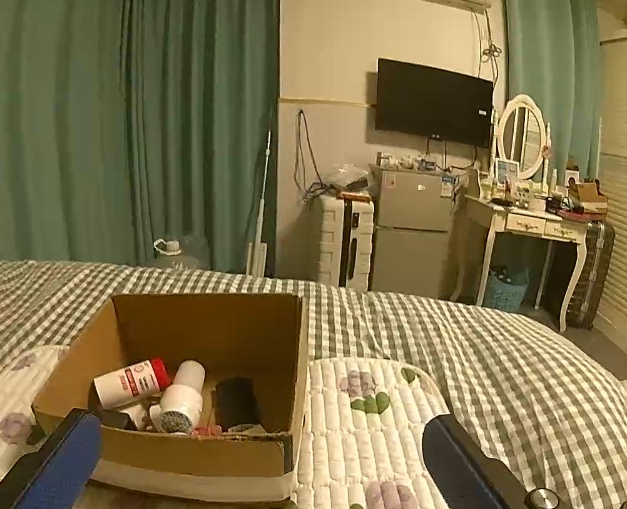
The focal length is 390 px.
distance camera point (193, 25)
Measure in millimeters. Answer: The depth is 1976 mm.
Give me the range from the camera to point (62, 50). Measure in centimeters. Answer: The camera is 126.8 cm from point (62, 50).
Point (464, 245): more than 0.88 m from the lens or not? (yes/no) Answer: Yes.
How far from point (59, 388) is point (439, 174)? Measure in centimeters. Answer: I get 191.9 cm.
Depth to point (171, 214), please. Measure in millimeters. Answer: Approximately 2300 mm.
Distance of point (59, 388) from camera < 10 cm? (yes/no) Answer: No.
